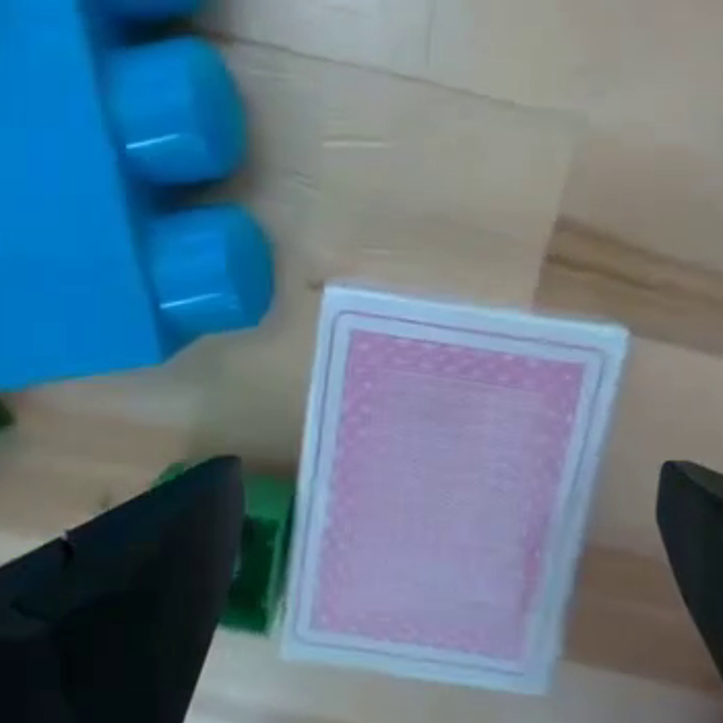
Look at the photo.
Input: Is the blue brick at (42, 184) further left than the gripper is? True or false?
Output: True.
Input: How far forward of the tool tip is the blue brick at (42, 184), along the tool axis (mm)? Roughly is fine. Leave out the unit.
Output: 34
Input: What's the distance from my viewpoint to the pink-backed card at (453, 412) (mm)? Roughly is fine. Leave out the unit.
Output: 148
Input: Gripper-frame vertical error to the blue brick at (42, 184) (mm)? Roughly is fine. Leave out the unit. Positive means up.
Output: 45
